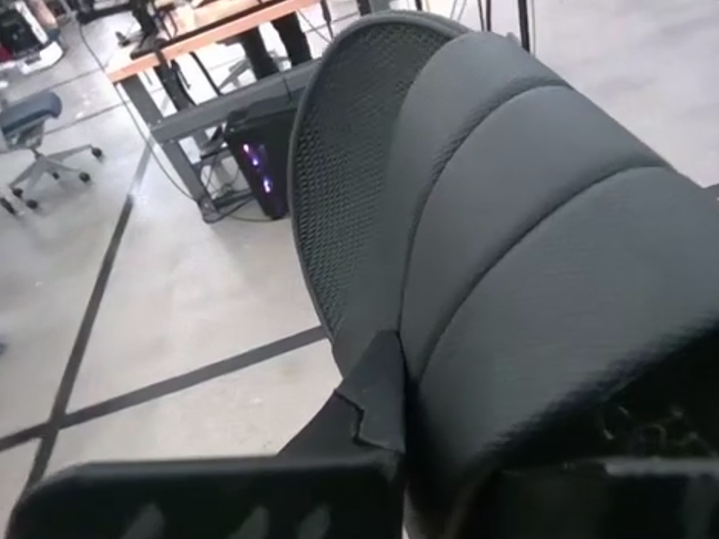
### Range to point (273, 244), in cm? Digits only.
234.2

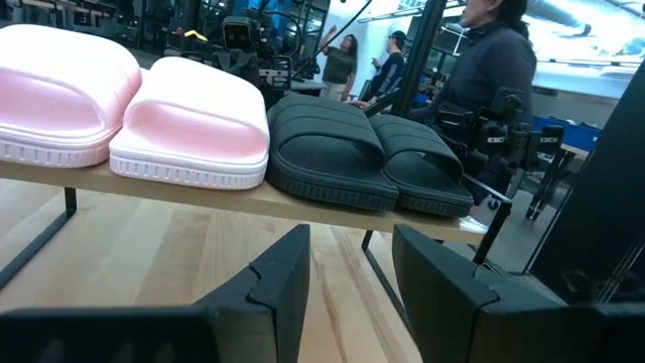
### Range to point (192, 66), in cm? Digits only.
27.0

